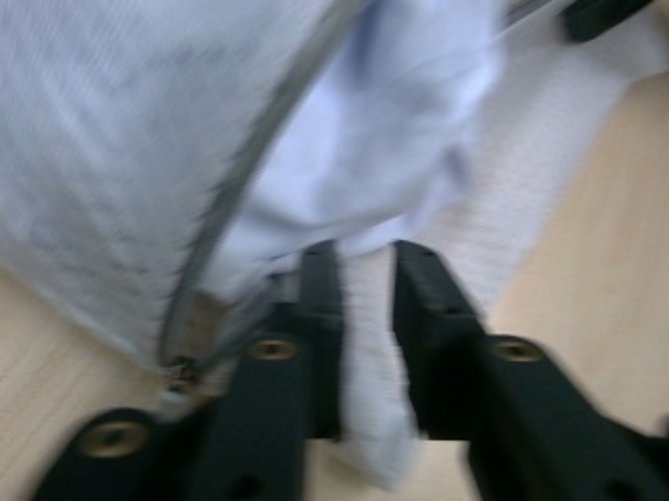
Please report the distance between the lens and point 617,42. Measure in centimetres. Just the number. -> 24.3
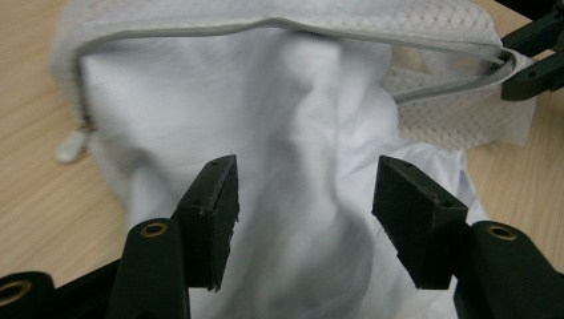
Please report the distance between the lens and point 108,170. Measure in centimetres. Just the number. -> 15.8
